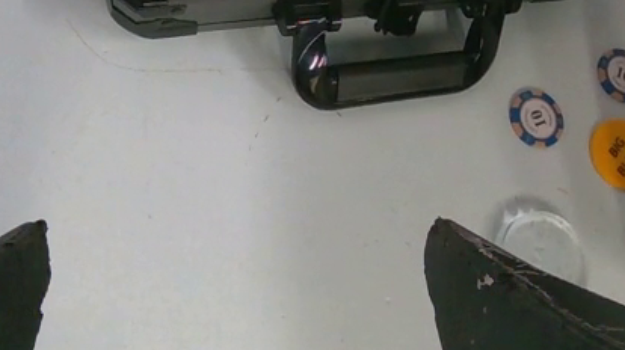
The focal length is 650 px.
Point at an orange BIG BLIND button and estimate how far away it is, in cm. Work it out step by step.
Pixel: (621, 151)
Edges: (621, 119), (621, 189)
Size in pixels = 189 - 119 = 70 px
Real size: about 4.9 cm
Distance from the camera = focal length * real size / size in pixels = 650 * 4.9 / 70 = 45.5 cm
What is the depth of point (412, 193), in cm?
40.0
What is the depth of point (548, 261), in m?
0.410
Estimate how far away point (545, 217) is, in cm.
41.8
